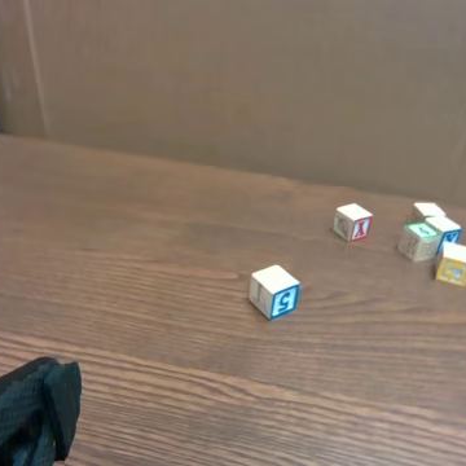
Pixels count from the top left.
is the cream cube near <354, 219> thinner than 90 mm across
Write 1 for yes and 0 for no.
1
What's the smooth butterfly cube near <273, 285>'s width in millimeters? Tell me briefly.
Somewhere near 47 mm.
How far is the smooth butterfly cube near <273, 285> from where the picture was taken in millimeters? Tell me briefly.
349 mm, roughly.
